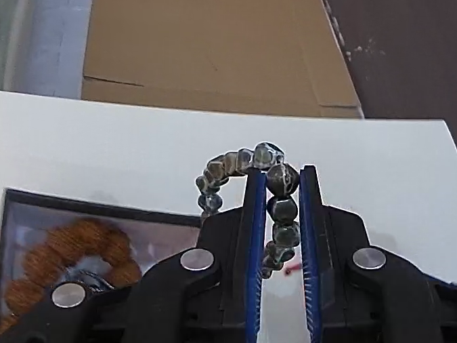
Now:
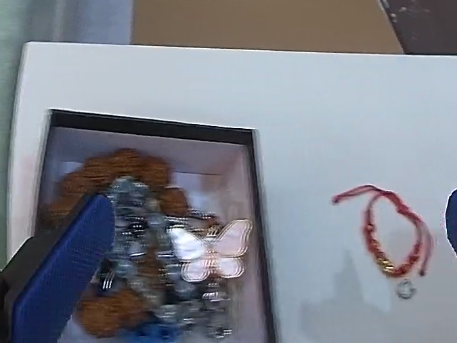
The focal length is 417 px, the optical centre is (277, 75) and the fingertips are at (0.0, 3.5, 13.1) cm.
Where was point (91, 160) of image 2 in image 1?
[53, 229]
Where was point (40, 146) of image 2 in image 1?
out of view
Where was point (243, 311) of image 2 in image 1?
out of view
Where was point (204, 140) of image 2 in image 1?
[161, 222]
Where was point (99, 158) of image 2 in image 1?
[60, 228]
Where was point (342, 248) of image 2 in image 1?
[295, 320]
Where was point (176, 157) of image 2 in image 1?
[131, 229]
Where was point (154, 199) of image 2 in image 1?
[111, 274]
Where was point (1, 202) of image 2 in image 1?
out of view
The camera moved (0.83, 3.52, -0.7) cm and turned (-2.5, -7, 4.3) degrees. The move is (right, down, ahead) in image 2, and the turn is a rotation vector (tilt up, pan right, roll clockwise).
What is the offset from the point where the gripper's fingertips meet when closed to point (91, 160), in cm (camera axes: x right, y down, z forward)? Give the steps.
Same point in image 1: (53, 229)
Lens distortion: too large to triangulate
Depth by eye ≈ 19.4 cm
Right of the camera ≈ -9.5 cm
Down from the camera ≈ 4.3 cm
From the fingertips = (right, down, depth) - fingertips = (-9.5, 4.3, 19.4) - (0.0, 3.5, 13.1) = (-9.5, 0.8, 6.3) cm
Would closing now pinch that exact spot? no
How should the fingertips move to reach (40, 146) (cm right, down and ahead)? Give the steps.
Same point in image 1: out of view, so can't triangulate
Depth by eye ≈ 22.0 cm
Right of the camera ≈ -14.3 cm
Down from the camera ≈ 4.3 cm
From the fingertips = (right, down, depth) - fingertips = (-14.3, 4.3, 22.0) - (0.0, 3.5, 13.1) = (-14.3, 0.8, 8.9) cm
Would closing now pinch that exact spot? no
